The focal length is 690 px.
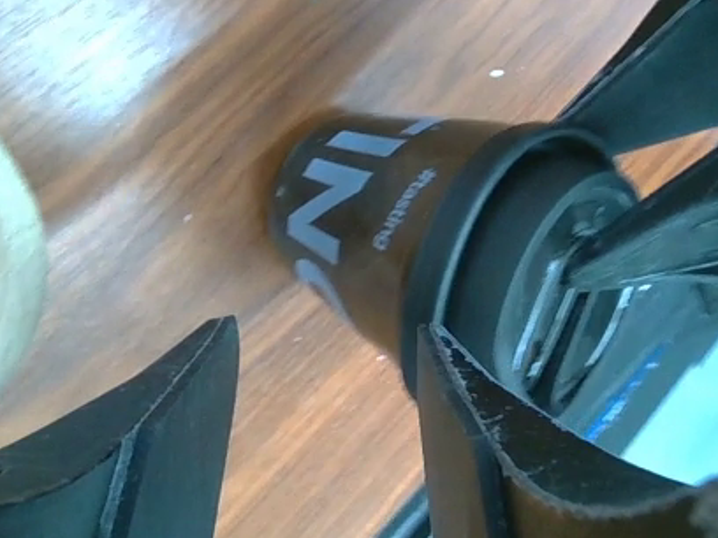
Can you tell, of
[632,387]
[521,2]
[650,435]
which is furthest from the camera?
[650,435]

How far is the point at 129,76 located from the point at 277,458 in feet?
0.54

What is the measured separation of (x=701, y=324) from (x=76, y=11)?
457mm

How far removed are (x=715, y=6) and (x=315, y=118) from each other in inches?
5.09

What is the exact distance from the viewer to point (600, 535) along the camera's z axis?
0.149 feet

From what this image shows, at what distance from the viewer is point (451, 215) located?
156mm

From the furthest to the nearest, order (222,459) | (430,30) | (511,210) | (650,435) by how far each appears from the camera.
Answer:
(650,435)
(430,30)
(511,210)
(222,459)

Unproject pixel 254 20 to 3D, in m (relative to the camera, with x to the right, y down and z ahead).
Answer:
(-0.033, -0.079, 0.212)

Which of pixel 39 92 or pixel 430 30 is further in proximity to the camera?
pixel 430 30

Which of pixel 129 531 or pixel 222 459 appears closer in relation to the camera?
pixel 129 531

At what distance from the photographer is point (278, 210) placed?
0.23 meters

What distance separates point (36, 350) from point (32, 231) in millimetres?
98

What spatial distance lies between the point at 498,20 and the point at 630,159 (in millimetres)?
144

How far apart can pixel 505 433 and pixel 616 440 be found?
417mm

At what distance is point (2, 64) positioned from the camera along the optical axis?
0.572 feet

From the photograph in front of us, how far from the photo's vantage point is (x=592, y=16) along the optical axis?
31.2 centimetres

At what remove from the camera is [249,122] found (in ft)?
0.73

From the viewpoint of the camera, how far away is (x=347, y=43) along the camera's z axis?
236 millimetres

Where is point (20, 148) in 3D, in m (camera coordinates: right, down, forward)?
(-0.092, -0.033, 0.184)

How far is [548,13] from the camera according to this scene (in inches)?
11.54

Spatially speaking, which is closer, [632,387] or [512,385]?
[512,385]

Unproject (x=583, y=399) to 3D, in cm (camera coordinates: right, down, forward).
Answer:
(13.7, 8.0, 42.4)

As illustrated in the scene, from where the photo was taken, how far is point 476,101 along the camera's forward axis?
28.5cm
